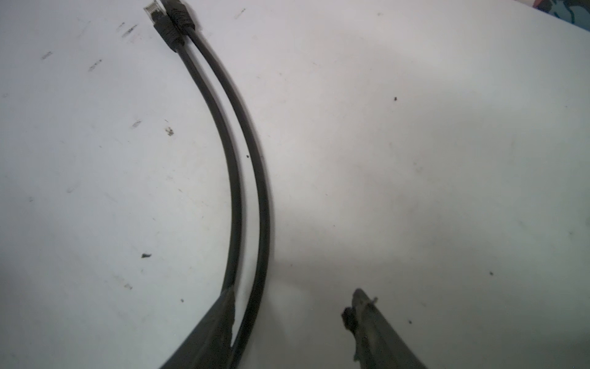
Q: From this vantage point, how far off is the spot at (289, 230)?
[a] 21.0 centimeters
[b] 11.9 centimeters
A: b
Q: From this vantage point, how far off is the spot at (260, 280)?
[a] 100.6 centimeters
[b] 22.9 centimeters
[c] 48.0 centimeters
[d] 10.9 centimeters
A: d
Q: From this vantage point, how far off is the spot at (99, 177)?
[a] 12.8 centimeters
[b] 5.9 centimeters
A: a
Q: From this vantage point, how far off is the spot at (501, 27)?
[a] 5.3 centimeters
[b] 17.1 centimeters
[c] 9.5 centimeters
[d] 3.0 centimeters
A: b
Q: From this vantage point, how far off is the spot at (425, 96)?
[a] 5.7 centimeters
[b] 9.2 centimeters
[c] 14.9 centimeters
A: c
Q: From this vantage point, how far off is the spot at (124, 168)?
[a] 9.2 centimeters
[b] 13.0 centimeters
A: b
Q: Find the depth of the spot at (163, 143).
[a] 28.4 centimeters
[b] 13.6 centimeters
A: b
Q: Please give distance of the spot at (289, 230) from the spot at (163, 143).
[a] 5.3 centimeters
[b] 9.8 centimeters
[c] 2.9 centimeters
[d] 18.1 centimeters
A: b
